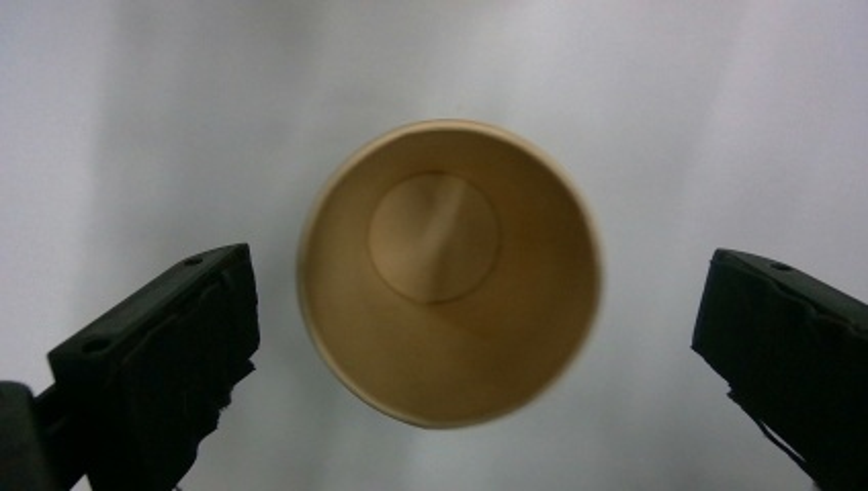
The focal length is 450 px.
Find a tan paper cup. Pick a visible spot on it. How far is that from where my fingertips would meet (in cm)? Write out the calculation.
Where the fingertips would meet: at (472, 275), depth ≈ 11.4 cm
Tan paper cup: at (451, 254), depth ≈ 18.3 cm
Ahead = object depth − fingertip depth = 18.3 − 11.4 = 6.9 cm
Right of the fingertips ≈ -0.3 cm
Down from the fingertips ≈ -0.4 cm
Straight-line distance = √(ahead² + right² + down²) = √(6.9² + (-0.3)² + (-0.4)²) = 6.9 cm
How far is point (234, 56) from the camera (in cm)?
17.1
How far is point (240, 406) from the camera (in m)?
0.192
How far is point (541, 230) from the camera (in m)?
0.139
